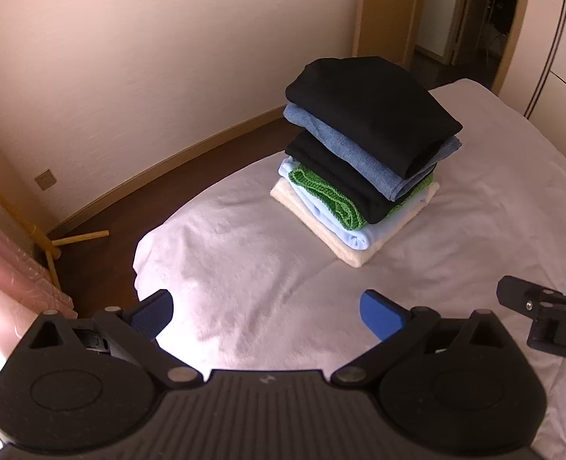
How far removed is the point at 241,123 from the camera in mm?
1547

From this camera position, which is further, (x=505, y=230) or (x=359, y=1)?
(x=359, y=1)

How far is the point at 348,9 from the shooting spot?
1.34 meters

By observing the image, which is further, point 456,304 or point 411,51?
point 411,51

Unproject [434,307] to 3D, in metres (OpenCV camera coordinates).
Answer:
(0.288, 0.146, 0.475)

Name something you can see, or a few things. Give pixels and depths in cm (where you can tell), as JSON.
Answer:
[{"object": "pink curtain", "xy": [4, 277]}, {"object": "dark wood floor", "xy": [128, 207], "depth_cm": 130.9}, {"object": "white bed", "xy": [258, 269], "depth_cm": 48.0}]

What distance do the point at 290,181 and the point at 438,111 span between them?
0.981 feet

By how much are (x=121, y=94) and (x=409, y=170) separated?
1.16 m

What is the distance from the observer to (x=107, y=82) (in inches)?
34.89

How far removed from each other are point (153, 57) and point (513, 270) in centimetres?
142.7

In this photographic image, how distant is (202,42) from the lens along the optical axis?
3.417ft

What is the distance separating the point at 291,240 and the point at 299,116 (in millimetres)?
218

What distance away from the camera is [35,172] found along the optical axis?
0.88 meters

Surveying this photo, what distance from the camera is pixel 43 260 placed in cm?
93.4

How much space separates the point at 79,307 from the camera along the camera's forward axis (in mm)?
1013

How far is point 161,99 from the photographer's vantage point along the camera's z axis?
1119mm

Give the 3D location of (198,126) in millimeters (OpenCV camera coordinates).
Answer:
(-432, -537, 1375)
